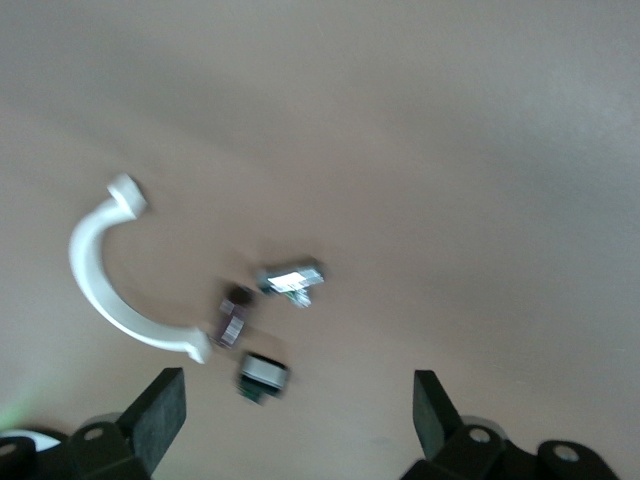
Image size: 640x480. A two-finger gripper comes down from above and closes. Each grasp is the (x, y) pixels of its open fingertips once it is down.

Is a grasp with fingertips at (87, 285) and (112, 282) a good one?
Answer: Yes

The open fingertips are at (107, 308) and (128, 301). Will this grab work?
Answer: Yes

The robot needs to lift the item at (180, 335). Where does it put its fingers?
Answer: [[144, 303], [165, 350]]

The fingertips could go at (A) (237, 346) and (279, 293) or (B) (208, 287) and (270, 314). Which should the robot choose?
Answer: B

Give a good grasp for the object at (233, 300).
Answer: [[215, 302], [256, 320]]

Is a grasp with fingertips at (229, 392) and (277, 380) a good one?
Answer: No

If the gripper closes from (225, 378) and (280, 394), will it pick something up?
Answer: Yes

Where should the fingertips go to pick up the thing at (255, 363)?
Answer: [[231, 369], [290, 387]]

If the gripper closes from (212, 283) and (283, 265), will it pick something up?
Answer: No

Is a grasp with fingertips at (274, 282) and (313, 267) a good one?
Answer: No

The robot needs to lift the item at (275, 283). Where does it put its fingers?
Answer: [[250, 273], [326, 284]]

